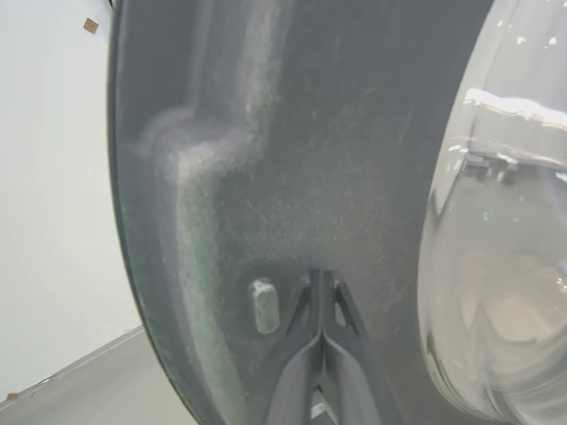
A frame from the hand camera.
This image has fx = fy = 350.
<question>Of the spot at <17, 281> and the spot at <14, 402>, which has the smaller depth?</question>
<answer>The closer one is the spot at <17, 281>.</answer>
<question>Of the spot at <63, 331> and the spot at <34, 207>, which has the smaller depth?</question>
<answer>The closer one is the spot at <34, 207>.</answer>
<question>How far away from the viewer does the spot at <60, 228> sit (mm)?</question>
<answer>The spot at <60, 228> sits about 642 millimetres away.</answer>
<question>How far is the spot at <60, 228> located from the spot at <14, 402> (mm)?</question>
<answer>418 millimetres or so.</answer>
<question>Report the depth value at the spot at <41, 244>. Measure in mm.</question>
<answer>The camera is 634 millimetres from the spot at <41, 244>.</answer>
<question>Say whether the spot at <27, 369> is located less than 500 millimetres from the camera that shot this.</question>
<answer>no</answer>
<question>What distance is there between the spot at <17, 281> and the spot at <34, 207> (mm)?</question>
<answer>My estimate is 141 millimetres.</answer>
